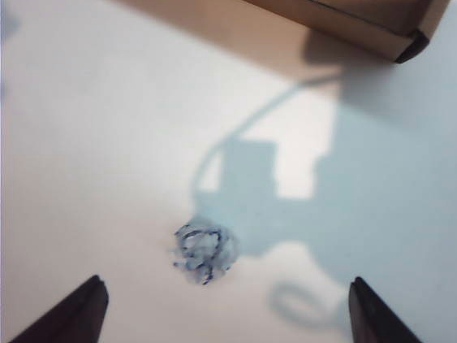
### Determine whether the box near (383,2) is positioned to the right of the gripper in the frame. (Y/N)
Y

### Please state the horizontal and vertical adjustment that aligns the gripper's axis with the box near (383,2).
right 0.066 m and up 0.046 m

